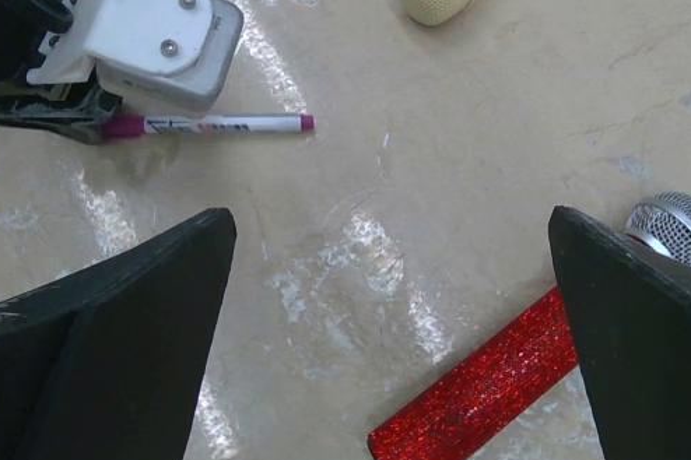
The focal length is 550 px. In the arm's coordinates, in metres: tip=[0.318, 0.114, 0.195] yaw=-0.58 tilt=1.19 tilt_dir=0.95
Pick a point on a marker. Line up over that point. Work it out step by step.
Marker: pixel (125, 125)
Going straight down, the gripper lands at: (361, 279)
Error right in the picture ≈ -0.144 m
Error up in the picture ≈ 0.089 m
Picture right, in the arm's axes = (cos(yaw), sin(yaw)) = (cos(-0.58), sin(-0.58)) = (0.836, -0.548)
Picture up, in the arm's axes = (-sin(yaw), cos(yaw)) = (0.548, 0.836)
Move = error right × picture right + error up × picture up = -0.144 × (0.836, -0.548) + 0.089 × (0.548, 0.836) = (-0.072, 0.153) m
Target = tip + move = (0.318, 0.114) + (-0.072, 0.153) = (0.246, 0.267) m
Length of the move = √((-0.072)² + 0.153²) = 0.169 m
Already lined up (within 0.02 m)? 0.169 ≥ 0.02, so no
